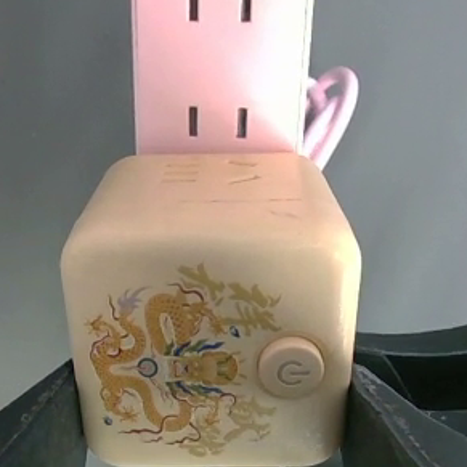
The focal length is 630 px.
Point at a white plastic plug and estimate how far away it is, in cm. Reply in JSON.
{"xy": [211, 265], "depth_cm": 11.2}
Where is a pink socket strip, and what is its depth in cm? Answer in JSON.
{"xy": [222, 39], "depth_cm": 13.8}
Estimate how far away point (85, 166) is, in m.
0.275
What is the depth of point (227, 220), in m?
0.114
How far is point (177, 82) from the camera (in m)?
0.144
